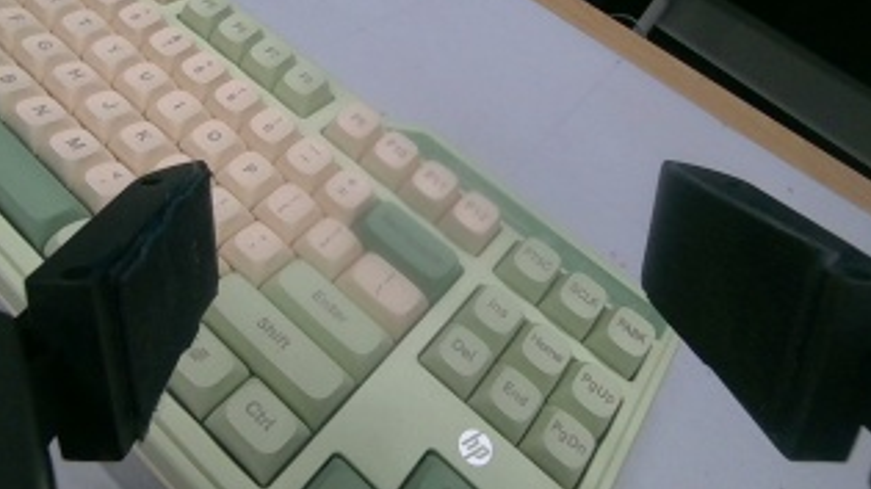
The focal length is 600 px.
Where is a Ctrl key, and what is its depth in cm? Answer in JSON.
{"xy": [261, 432], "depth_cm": 15.3}
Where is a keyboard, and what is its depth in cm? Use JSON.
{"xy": [421, 366], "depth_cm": 18.5}
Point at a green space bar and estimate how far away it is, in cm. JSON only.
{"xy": [37, 203], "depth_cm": 17.9}
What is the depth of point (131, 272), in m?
0.069
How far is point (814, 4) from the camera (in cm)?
134.2
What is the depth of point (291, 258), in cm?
19.3
